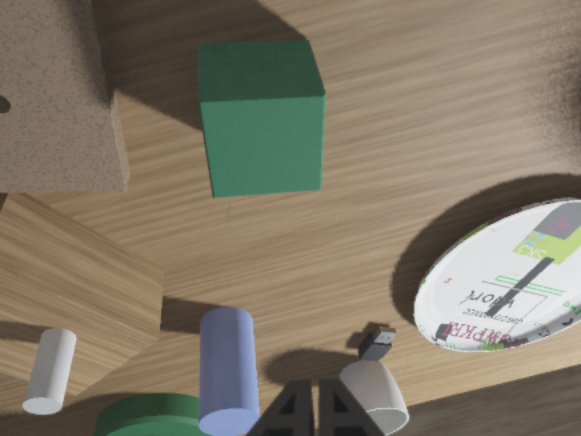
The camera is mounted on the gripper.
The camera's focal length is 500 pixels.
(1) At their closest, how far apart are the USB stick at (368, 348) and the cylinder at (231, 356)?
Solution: 8.0 centimeters
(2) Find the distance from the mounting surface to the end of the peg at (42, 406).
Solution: 3.3 centimeters
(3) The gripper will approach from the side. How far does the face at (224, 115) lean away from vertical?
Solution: 90 degrees
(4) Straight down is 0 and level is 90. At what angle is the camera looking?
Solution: 43 degrees
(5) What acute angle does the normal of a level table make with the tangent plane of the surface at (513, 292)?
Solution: 90 degrees
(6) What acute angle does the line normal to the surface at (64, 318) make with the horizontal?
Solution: 90 degrees
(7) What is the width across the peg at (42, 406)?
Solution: 1.4 centimeters
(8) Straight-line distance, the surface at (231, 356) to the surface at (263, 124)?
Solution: 15.2 centimeters
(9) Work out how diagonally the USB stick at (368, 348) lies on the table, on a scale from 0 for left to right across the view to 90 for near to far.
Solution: 69 degrees
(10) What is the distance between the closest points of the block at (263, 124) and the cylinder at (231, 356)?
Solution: 11.9 centimeters
